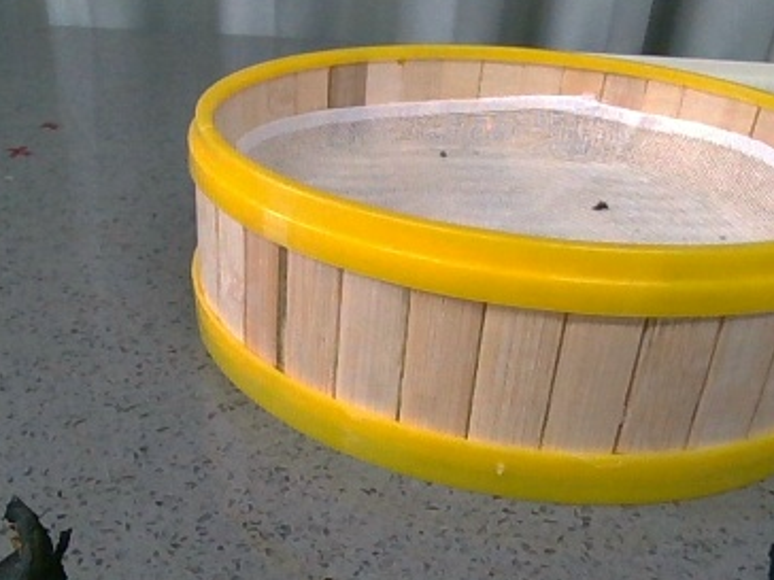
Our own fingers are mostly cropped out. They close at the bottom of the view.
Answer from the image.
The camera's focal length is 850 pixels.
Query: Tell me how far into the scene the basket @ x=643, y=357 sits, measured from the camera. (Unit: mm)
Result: Approx. 190 millimetres.
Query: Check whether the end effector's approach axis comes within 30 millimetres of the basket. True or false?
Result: False.
